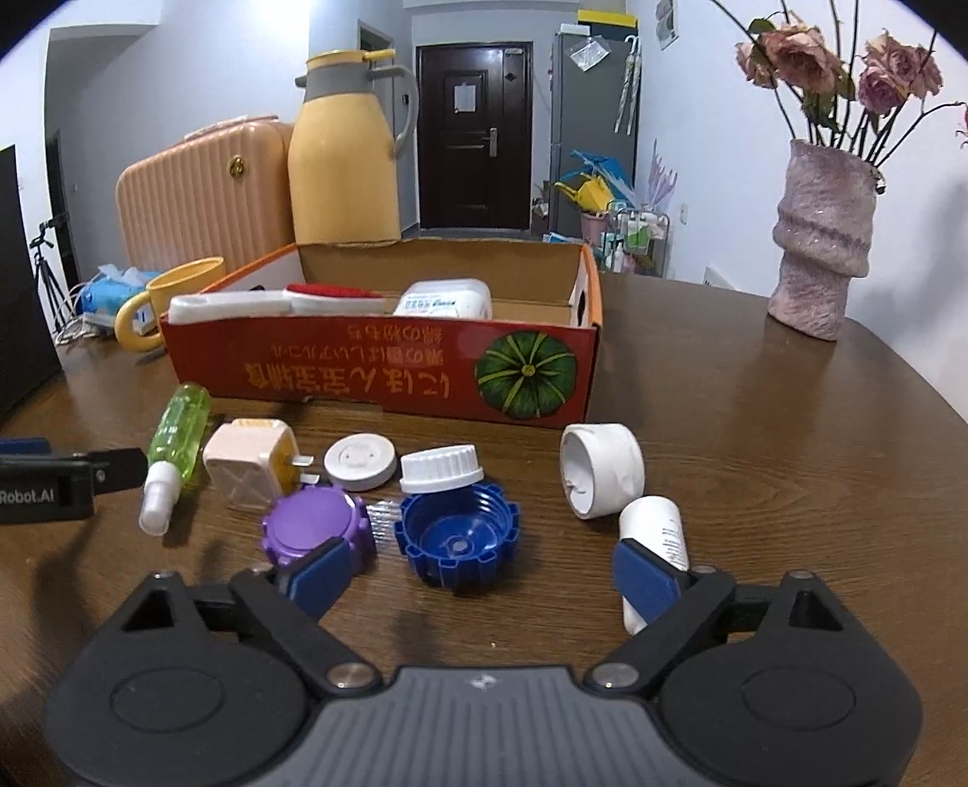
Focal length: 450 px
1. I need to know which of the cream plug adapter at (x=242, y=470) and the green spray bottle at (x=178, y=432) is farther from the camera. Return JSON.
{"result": "green spray bottle"}
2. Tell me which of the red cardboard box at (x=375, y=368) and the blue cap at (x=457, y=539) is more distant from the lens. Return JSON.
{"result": "red cardboard box"}
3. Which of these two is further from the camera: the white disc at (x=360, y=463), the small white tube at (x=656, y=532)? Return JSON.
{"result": "white disc"}
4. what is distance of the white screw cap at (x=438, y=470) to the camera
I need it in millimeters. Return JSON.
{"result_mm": 202}
